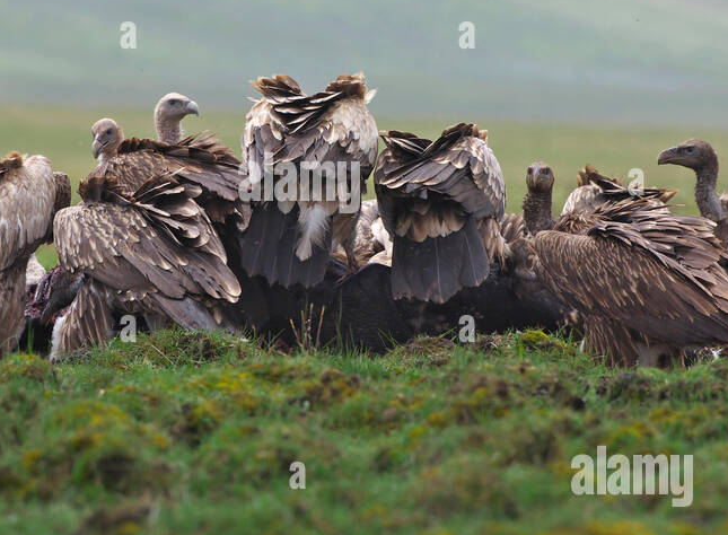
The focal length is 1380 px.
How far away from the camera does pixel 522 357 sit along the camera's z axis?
10.9 meters

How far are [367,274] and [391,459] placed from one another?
16.5ft

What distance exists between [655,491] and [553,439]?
81 centimetres

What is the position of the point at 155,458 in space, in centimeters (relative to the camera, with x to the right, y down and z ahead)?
(-106, 97, 698)

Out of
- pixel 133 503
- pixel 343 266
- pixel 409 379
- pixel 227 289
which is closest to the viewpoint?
pixel 133 503

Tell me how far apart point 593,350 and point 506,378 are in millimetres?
2693

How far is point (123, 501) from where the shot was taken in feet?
21.3

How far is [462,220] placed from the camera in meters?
11.7

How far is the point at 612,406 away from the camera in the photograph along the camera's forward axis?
8.35 metres

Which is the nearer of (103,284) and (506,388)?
(506,388)

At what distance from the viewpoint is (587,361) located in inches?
425

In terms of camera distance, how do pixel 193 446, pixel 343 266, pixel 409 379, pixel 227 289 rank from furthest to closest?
pixel 343 266, pixel 227 289, pixel 409 379, pixel 193 446

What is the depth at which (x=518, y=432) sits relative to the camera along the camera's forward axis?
730 centimetres

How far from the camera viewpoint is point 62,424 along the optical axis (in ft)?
24.8

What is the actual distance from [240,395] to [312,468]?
1.41 meters

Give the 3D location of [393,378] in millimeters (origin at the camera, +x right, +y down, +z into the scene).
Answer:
(198, 757, 9469)

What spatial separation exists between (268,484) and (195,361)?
136 inches

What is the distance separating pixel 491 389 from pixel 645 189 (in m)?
4.40

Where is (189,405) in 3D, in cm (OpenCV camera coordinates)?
(-103, 81, 809)

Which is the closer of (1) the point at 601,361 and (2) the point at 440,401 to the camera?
(2) the point at 440,401

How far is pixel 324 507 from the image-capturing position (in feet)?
21.1

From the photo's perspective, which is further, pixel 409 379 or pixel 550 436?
pixel 409 379

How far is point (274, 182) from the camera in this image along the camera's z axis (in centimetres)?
1157
